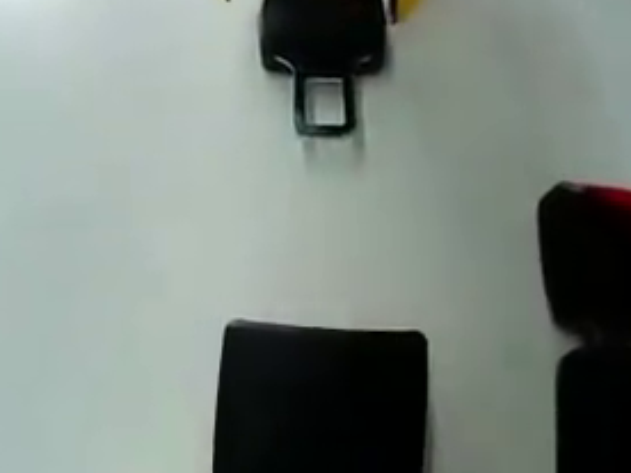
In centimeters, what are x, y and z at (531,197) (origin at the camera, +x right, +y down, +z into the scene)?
(7.5, -1.5, 15.8)

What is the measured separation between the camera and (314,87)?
17.6 cm

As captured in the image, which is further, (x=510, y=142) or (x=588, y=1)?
(x=588, y=1)

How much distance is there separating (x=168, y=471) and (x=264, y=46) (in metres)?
0.150

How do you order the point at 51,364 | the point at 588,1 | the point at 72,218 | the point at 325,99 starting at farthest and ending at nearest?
the point at 588,1 > the point at 325,99 > the point at 72,218 > the point at 51,364

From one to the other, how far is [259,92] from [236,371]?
11.3 centimetres

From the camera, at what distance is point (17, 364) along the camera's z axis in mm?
130

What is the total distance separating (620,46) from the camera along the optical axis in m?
0.200

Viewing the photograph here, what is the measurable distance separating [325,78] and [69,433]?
15.0cm

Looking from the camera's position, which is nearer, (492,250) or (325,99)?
(492,250)

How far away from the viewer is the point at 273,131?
6.62 inches

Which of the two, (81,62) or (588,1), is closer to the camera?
(81,62)

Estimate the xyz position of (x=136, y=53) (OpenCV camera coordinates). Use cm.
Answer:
(-7.6, -8.1, 18.9)

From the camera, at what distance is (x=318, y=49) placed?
171mm

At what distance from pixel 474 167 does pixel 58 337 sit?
150mm

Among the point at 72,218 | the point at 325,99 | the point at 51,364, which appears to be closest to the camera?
the point at 51,364

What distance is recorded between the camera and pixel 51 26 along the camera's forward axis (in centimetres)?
20.4

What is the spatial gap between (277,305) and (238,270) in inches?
0.64

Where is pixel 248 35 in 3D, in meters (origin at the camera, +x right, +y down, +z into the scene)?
(-0.028, -0.086, 0.192)

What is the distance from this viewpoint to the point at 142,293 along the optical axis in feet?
0.464

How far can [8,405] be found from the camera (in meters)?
0.124

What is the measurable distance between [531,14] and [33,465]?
0.277 metres

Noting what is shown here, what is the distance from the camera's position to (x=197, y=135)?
168mm
